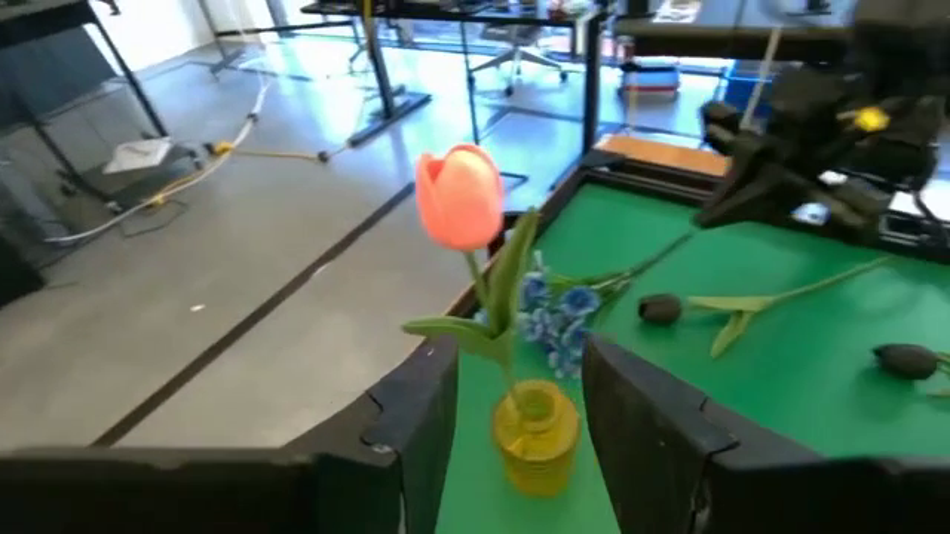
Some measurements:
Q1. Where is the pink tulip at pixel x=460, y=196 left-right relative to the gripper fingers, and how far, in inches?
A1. Left by 0.7 inches.

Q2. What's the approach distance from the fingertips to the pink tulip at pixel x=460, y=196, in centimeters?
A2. 10.2 centimeters.

